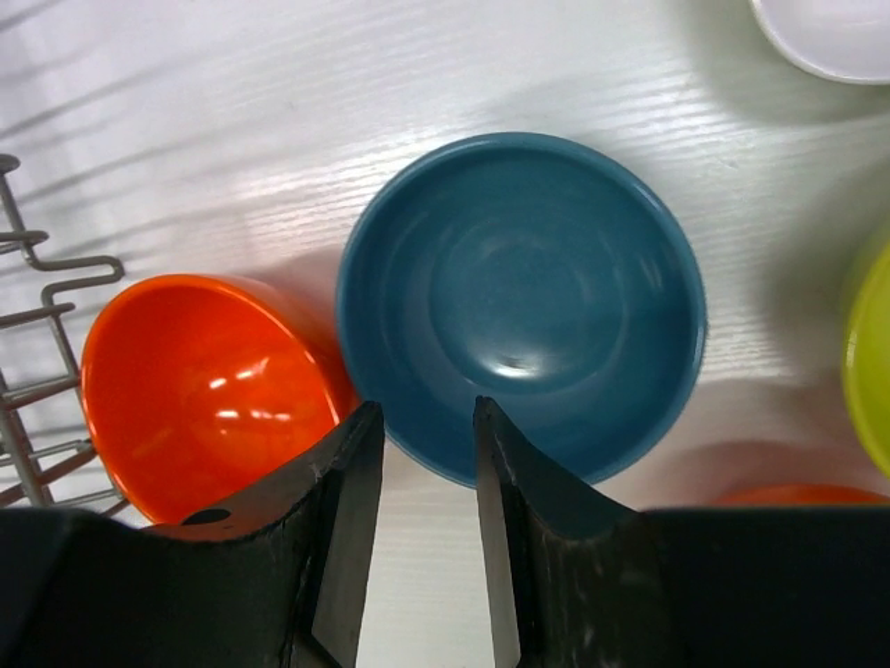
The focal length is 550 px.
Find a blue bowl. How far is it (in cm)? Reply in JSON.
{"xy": [522, 298], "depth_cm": 20.6}
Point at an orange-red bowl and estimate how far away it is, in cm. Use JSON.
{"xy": [202, 391], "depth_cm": 23.1}
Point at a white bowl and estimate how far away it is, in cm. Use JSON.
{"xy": [835, 28], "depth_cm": 16.0}
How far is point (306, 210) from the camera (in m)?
0.22
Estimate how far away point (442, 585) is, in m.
0.26
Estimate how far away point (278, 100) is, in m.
0.21
